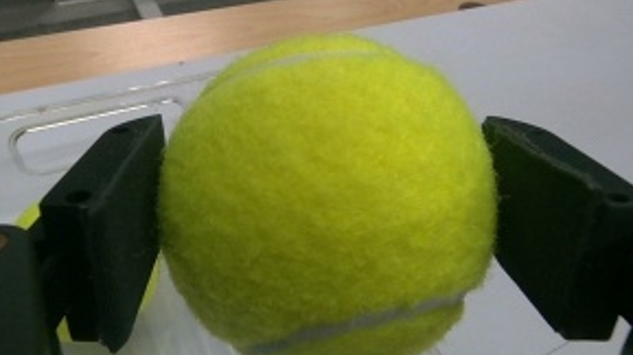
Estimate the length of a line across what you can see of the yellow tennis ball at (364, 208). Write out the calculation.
True span ≈ 6.6 cm
Opposite edges: (160, 208), (496, 208)
Span in pixels = 496 - 160 = 336 px
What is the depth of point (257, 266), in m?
0.083
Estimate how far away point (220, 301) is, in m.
0.089
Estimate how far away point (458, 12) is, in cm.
48.0
